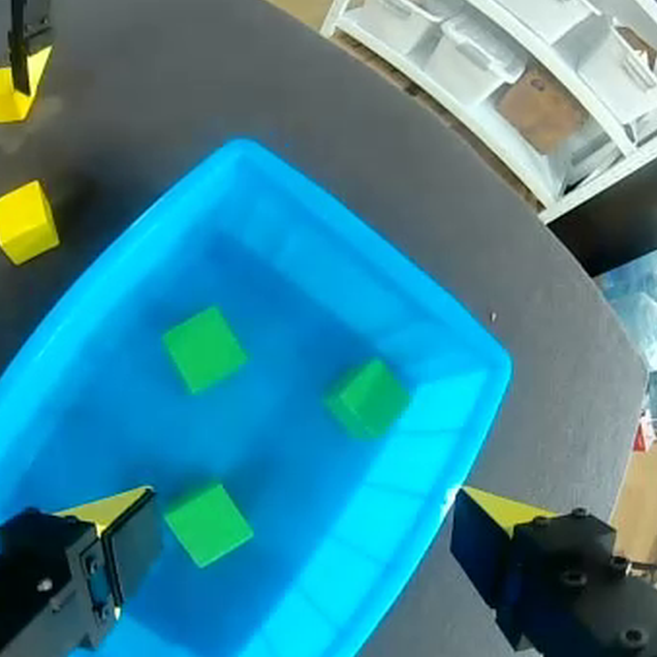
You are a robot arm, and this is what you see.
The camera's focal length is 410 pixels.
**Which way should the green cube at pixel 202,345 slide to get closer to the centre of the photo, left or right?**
right

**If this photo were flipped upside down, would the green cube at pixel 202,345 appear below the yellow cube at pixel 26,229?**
no

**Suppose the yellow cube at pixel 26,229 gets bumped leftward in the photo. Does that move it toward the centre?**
no

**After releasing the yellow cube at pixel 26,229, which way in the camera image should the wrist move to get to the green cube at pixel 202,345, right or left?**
right

